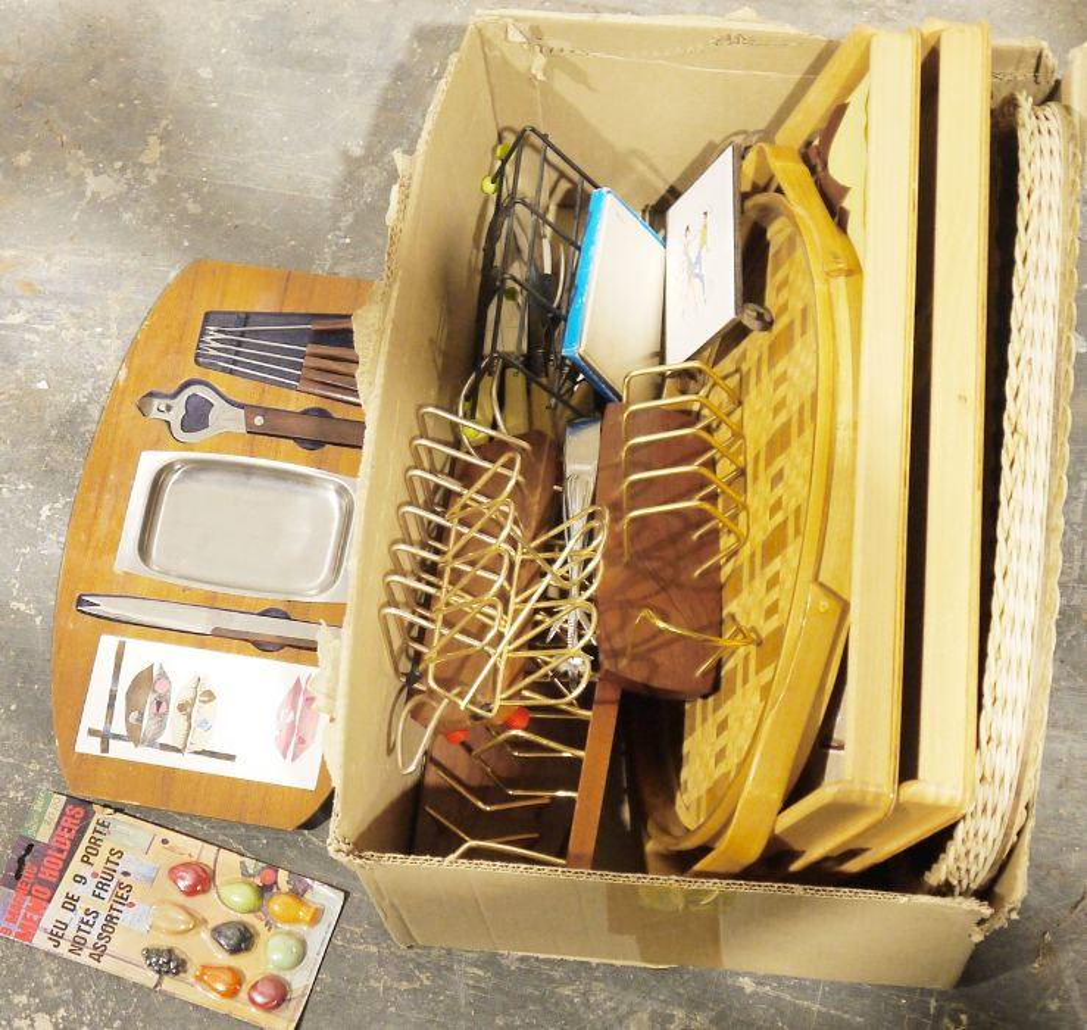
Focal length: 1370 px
<question>The wooden serving tray at column 106, row 521 is how far from the camera?</question>
<answer>106.1cm.</answer>
<question>The illustrated card at column 202, row 712 is how far from the camera?</question>
<answer>103.6cm.</answer>
<question>The rectangular metal dish at column 239, row 527 is how far from the camera?</question>
<answer>106.3cm.</answer>
<question>Point column 147, row 708 is how far from the camera?</question>
<answer>103.8cm.</answer>
